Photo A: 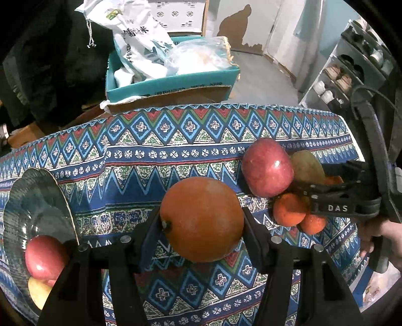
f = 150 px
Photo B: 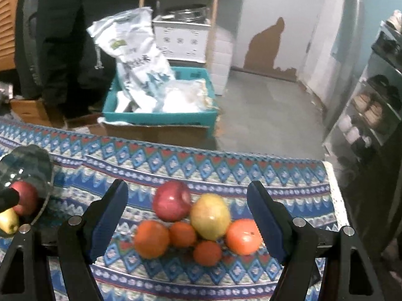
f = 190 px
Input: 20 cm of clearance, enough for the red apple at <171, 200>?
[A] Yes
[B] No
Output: A
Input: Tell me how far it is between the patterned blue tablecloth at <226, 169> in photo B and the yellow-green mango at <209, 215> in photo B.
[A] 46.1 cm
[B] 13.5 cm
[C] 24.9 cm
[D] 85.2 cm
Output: B
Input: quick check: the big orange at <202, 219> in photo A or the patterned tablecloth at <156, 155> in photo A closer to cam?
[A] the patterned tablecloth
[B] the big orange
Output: B
